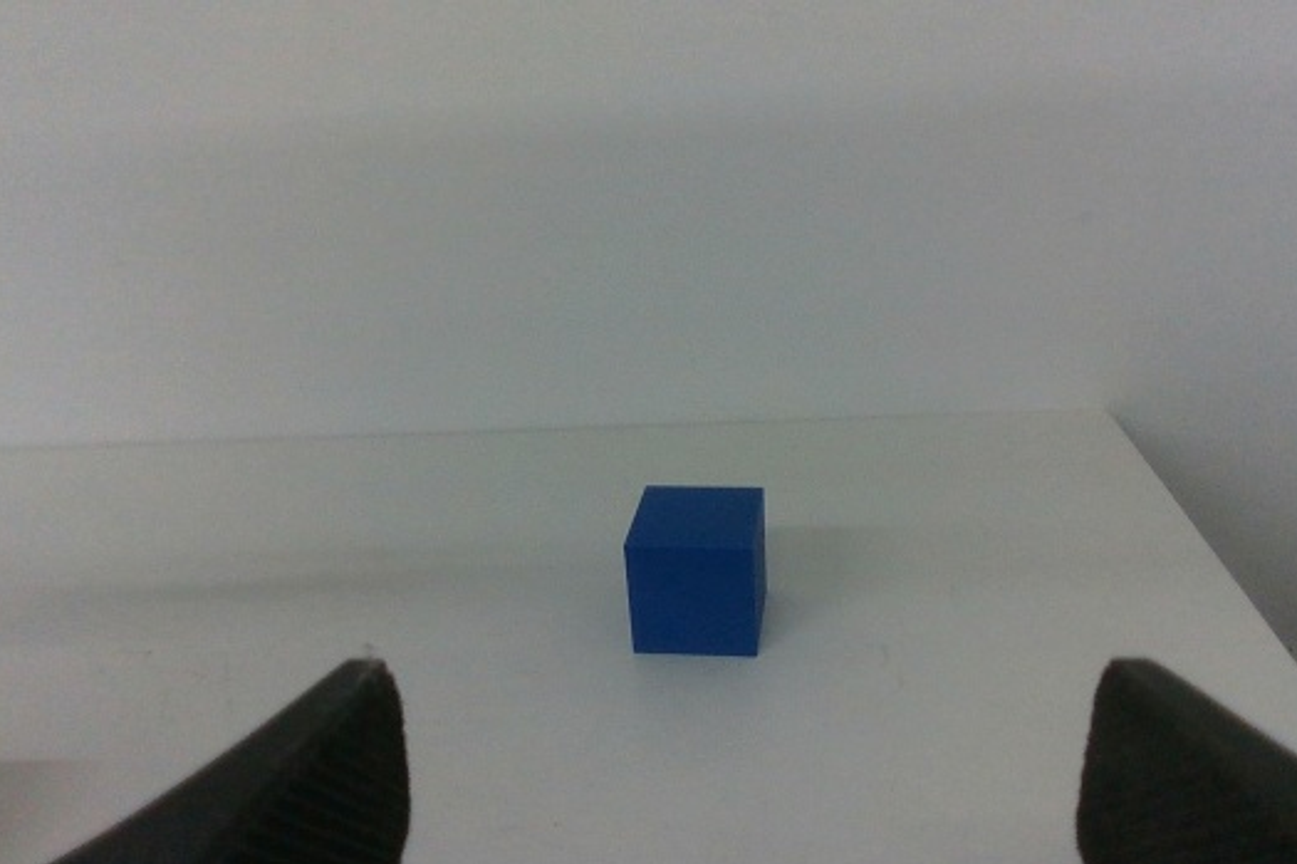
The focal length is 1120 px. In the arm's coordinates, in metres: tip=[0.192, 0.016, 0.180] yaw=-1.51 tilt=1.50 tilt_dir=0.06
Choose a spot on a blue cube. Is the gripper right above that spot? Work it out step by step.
Blue cube: pixel (696, 568)
Going straight down, the gripper lands: below the picture
Gap right in the picture ≈ -0.007 m
Gap up in the picture ≈ 0.272 m
Picture right, in the arm's axes = (cos(yaw), sin(yaw)) = (cos(-1.51), sin(-1.51)) = (0.061, -0.998)
Picture up, in the arm's axes = (-sin(yaw), cos(yaw)) = (0.998, 0.061)
Move = gap right * picture right + gap up * picture up = -0.007 * (0.061, -0.998) + 0.272 * (0.998, 0.061) = (0.271, 0.024) m
New position = tip + move = (0.192, 0.016) + (0.271, 0.024) = (0.463, 0.040) m
Length of the move = sqrt(0.271^2 + 0.024^2) = 0.272 m
Lined up (within 0.02 m)? 0.272 >= 0.02, so no
